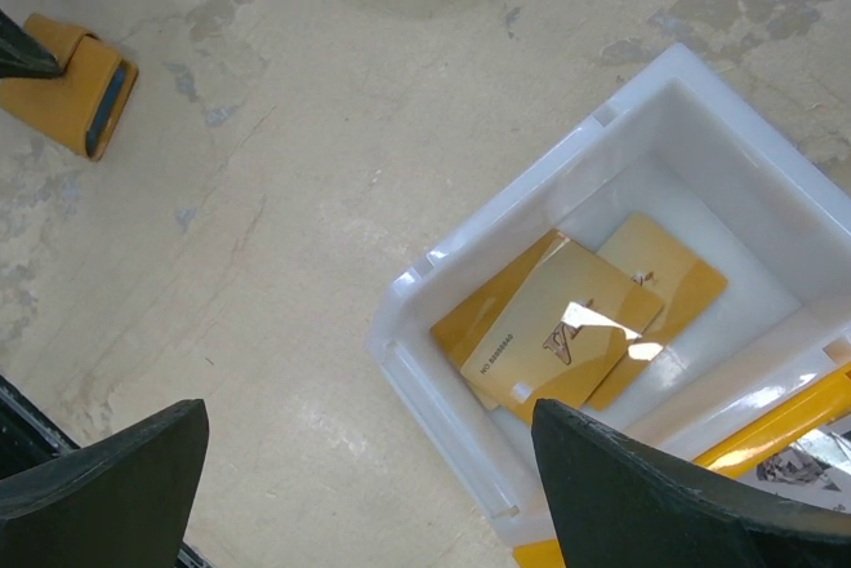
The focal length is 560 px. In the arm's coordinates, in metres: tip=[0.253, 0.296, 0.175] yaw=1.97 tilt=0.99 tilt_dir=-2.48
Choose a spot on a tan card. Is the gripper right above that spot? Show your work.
Tan card: at (578, 313)
Going straight down, the gripper lands at: (473, 402)
Error right in the image: about 0.050 m
Error up in the image: about 0.043 m
Image right, in the arm's axes = (cos(yaw), sin(yaw)) = (cos(1.97), sin(1.97)) = (-0.389, 0.921)
Image up, in the arm's axes = (-sin(yaw), cos(yaw)) = (-0.921, -0.389)
Move = error right * image right + error up * image up = 0.050 * (-0.389, 0.921) + 0.043 * (-0.921, -0.389) = (-0.059, 0.029) m
New position = tip + move = (0.253, 0.296) + (-0.059, 0.029) = (0.194, 0.325) m
Length of the move = sqrt((-0.059)^2 + 0.029^2) = 0.066 m
Lined up (within 0.02 m)? 0.066 >= 0.02, so no
